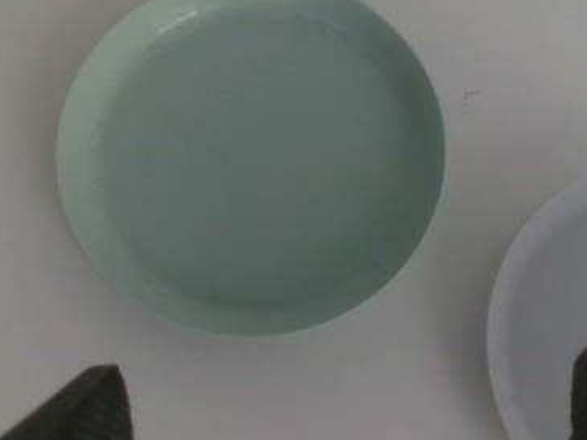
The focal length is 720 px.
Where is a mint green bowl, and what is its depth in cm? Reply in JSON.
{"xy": [250, 136], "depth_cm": 37.9}
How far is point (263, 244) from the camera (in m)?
0.36
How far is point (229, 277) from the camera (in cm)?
35.6
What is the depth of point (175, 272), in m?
0.36
